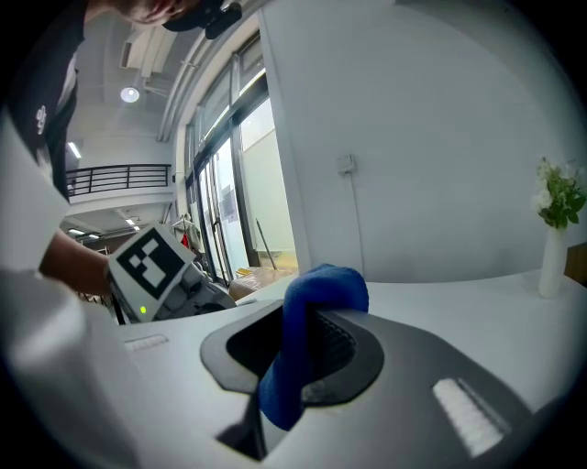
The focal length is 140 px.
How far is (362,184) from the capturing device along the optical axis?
21.24 inches

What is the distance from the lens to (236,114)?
4.154ft

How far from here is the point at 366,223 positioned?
22.12 inches

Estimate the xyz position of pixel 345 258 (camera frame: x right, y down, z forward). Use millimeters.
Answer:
(237, 128, 646)

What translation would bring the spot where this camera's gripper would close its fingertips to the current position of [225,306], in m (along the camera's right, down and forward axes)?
(-0.097, 0.055, 0.070)

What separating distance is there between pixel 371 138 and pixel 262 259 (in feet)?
4.668

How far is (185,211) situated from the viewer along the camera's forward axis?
2.723 meters

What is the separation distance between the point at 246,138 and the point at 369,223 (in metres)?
1.573

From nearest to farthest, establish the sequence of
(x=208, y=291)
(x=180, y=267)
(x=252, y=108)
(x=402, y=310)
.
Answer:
1. (x=180, y=267)
2. (x=208, y=291)
3. (x=402, y=310)
4. (x=252, y=108)

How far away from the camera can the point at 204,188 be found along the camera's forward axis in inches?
82.97

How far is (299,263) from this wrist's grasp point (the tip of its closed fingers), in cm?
68.7

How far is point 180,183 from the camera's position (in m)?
2.622

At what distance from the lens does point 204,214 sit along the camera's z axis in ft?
7.285

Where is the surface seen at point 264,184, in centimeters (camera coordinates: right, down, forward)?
(-30.2, -45.9, 127.3)

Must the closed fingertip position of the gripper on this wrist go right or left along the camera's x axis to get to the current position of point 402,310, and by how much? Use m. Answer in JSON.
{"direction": "right", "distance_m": 0.322}

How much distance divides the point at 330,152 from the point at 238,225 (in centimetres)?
135.2

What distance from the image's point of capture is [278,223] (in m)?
1.253

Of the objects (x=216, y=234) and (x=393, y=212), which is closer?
(x=393, y=212)

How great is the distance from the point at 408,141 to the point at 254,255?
156.1cm

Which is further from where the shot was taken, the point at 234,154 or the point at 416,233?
the point at 234,154

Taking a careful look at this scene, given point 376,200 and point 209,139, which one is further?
point 209,139

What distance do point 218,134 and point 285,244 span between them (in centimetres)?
176.0

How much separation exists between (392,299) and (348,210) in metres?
0.401

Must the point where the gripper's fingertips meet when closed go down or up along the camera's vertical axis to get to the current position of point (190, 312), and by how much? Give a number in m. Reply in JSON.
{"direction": "down", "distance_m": 0.048}

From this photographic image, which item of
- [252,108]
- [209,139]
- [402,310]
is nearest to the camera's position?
[402,310]

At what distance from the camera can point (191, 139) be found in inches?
97.77

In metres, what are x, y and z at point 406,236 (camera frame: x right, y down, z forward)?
(0.440, 0.017, 0.470)
